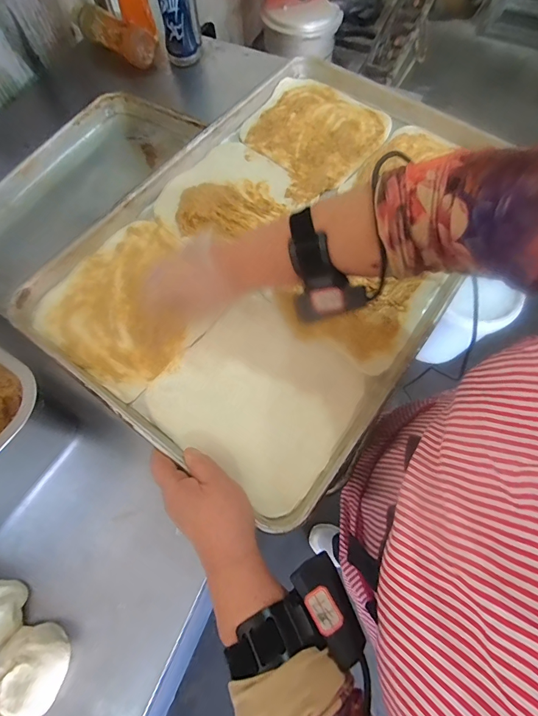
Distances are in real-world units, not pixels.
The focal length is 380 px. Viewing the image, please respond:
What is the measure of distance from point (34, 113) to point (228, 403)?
855 millimetres

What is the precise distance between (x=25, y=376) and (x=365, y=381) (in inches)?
14.33

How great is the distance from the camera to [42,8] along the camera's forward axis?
31.87 inches

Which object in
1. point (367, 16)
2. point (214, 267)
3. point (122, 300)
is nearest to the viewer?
point (214, 267)

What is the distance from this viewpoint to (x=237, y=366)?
0.42 meters

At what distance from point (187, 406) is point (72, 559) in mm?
253

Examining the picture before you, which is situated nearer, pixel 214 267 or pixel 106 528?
pixel 214 267

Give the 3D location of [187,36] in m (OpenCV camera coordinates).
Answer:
(-0.173, -0.684, 0.781)

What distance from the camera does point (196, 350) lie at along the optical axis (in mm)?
424

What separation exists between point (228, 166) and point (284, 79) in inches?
8.43

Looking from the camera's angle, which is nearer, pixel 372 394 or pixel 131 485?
pixel 372 394

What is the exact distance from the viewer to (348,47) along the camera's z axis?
5.062ft

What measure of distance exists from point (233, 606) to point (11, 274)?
0.50m

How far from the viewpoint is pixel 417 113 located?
0.56 metres

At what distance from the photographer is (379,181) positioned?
308mm

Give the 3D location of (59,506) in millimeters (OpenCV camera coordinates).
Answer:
(-265, 187, 488)

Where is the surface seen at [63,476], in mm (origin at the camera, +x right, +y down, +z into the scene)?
(-271, 155, 508)

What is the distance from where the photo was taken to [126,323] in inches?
17.29

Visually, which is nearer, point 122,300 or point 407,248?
point 407,248

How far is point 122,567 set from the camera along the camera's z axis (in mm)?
465

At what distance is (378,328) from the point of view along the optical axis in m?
0.44

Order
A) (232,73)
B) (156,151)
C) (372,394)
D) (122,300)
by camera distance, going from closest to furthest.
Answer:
1. (372,394)
2. (122,300)
3. (156,151)
4. (232,73)

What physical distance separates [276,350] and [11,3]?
93.1cm
